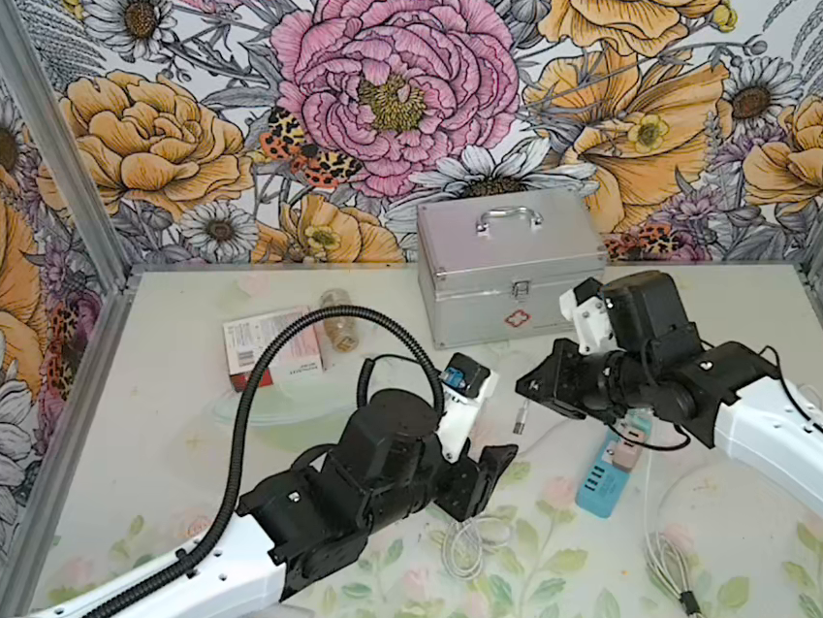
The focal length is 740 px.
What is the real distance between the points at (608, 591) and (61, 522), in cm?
70.4
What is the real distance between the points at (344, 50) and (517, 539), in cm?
67.6
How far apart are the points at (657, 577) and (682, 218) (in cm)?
59.6
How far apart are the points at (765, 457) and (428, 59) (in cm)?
68.7
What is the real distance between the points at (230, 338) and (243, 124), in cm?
31.1
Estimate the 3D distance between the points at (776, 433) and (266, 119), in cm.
81.2
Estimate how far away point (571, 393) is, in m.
0.738
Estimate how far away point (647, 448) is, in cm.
69.2
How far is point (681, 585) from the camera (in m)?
0.876
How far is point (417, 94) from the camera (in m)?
1.030
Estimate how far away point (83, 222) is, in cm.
117.2
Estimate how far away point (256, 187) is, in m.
1.153
